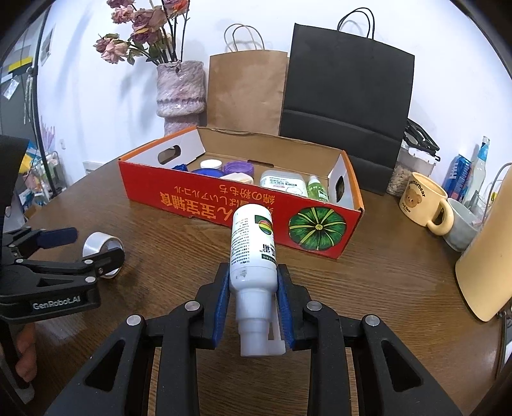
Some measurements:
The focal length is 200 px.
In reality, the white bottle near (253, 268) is 2.5 centimeters wide.
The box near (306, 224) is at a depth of 19.2 centimeters.
